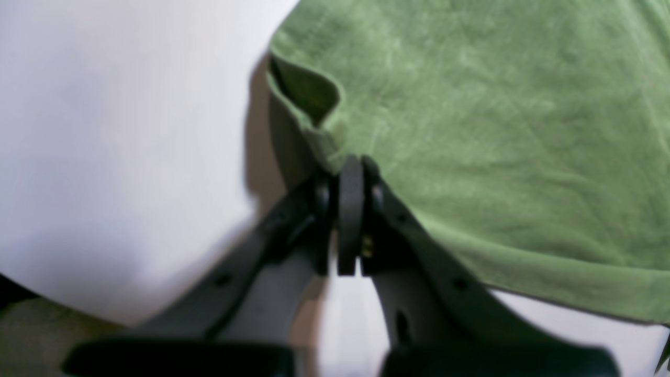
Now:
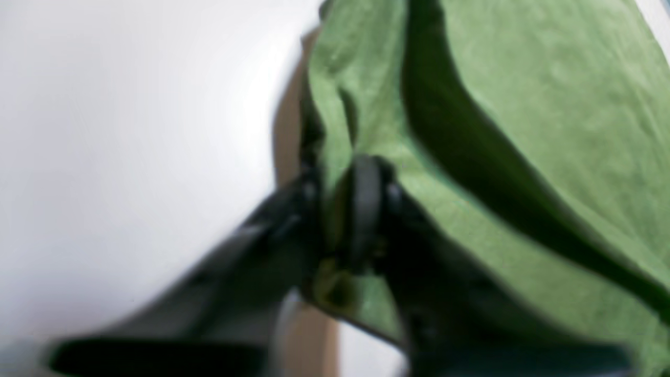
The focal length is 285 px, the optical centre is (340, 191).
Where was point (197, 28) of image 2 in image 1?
out of view
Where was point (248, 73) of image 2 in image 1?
out of view
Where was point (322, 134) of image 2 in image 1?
moved
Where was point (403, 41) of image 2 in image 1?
out of view
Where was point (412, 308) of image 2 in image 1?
on the gripper
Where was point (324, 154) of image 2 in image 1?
moved
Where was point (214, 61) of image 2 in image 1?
out of view
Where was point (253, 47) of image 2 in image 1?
out of view
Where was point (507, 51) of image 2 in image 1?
out of view
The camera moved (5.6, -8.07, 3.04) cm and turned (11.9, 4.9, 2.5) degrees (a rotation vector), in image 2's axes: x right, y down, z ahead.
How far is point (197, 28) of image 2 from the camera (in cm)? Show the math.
Same point in image 1: out of view, so can't triangulate
Estimated depth ≈ 10.6 cm
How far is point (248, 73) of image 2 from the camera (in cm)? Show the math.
Same point in image 1: out of view, so can't triangulate
Estimated depth ≈ 11.2 cm
